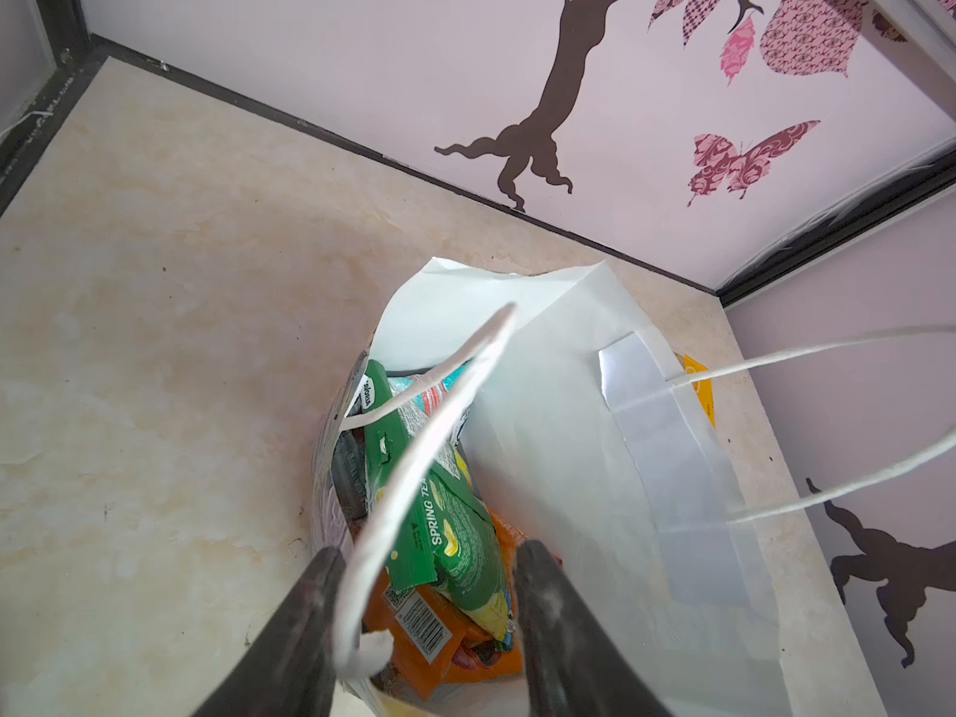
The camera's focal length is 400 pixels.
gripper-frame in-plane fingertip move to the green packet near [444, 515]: 0.011 m to the right, 0.089 m down.
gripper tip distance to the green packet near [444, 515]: 0.130 m.
